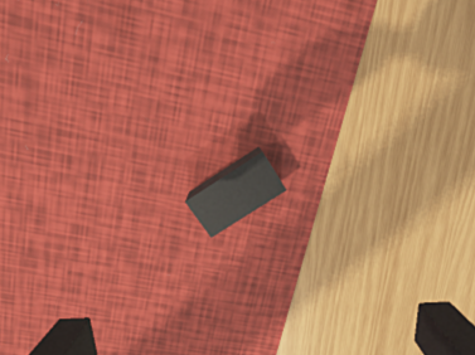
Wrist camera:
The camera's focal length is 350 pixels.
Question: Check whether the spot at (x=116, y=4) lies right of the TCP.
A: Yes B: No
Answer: B: No

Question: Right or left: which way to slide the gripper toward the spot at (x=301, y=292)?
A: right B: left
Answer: A: right

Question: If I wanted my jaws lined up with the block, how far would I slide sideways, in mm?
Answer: Left by 8 mm

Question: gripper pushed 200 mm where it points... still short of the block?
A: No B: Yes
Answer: A: No

